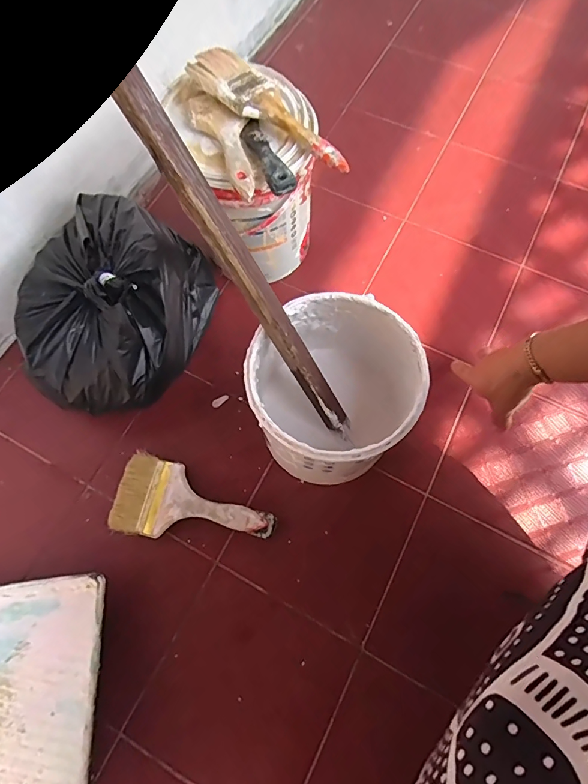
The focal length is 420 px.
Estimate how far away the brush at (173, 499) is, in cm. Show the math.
Edges: (118, 484), (271, 534)
Real span across the view ~ 20.6 cm
Apparent span = sqrt((271 - 118)**2 + (534 - 484)**2) = 161 px
Depth = focal length * real span / apparent span = 420 * 20.6 / 161 = 53.7 cm
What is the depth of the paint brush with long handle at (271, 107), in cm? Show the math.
Edges: (194, 57), (348, 165)
Real span across the view ~ 21.4 cm
Apparent span = sqrt((348 - 194)**2 + (165 - 57)**2) = 188 px
Depth = focal length * real span / apparent span = 420 * 21.4 / 188 = 47.8 cm
